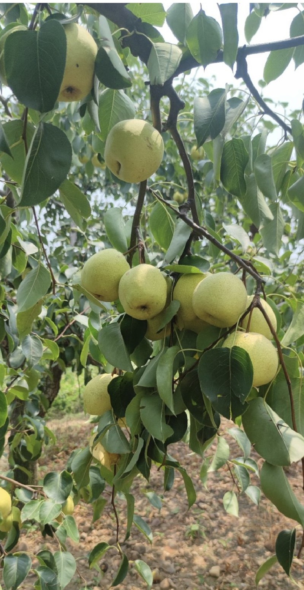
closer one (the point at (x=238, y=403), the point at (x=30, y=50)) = The point at (x=30, y=50).
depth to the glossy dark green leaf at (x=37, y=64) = 51.9 centimetres.
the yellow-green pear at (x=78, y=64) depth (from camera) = 59.5 centimetres.
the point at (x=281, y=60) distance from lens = 85.1 centimetres.
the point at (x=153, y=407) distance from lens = 67.3 centimetres.
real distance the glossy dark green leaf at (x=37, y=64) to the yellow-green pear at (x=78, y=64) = 8.7 centimetres.
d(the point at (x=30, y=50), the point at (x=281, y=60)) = 47.0 centimetres.
